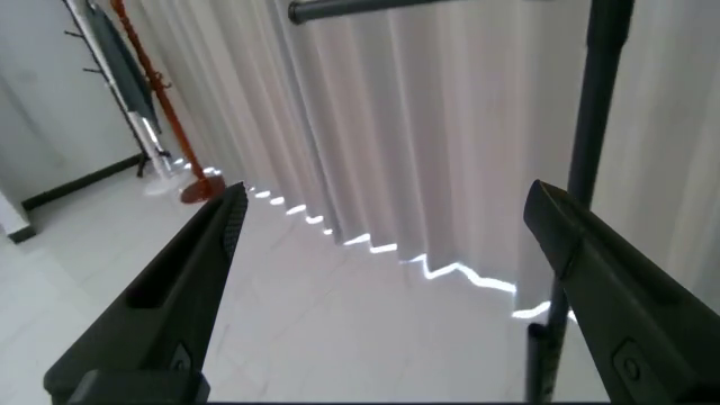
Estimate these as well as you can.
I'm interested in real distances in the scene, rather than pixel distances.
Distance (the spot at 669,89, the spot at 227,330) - 1.61 metres
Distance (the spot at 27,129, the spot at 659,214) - 3.78 metres
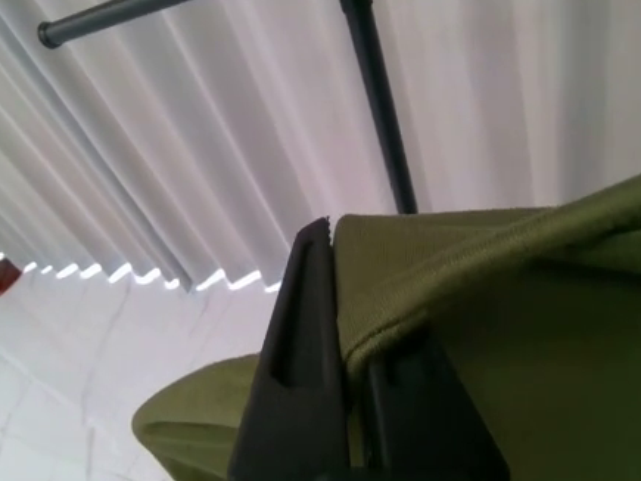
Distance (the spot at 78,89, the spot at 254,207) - 0.62 metres
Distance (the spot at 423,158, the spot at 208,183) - 0.66 metres
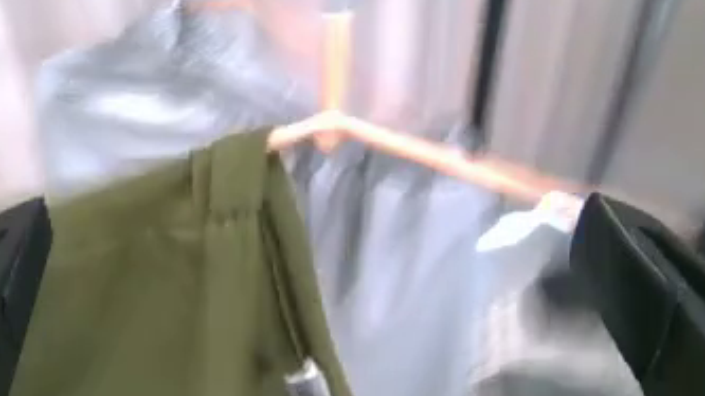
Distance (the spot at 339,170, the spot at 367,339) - 0.15 metres
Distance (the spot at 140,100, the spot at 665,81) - 1.18 metres
